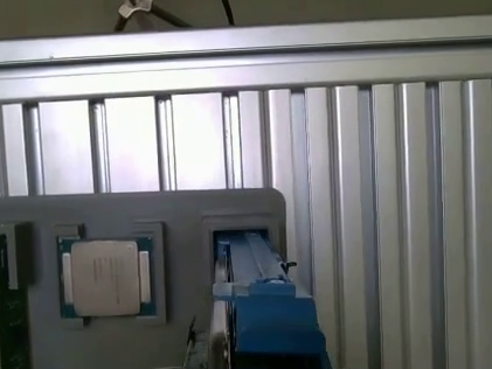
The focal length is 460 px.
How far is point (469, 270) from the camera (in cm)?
27.6
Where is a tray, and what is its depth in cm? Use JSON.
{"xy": [192, 215], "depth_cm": 26.5}
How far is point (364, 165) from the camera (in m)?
0.274
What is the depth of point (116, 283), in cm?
25.3
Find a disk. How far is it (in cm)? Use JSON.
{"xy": [267, 331], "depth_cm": 10.1}
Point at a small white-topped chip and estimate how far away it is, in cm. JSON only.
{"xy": [106, 278], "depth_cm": 25.3}
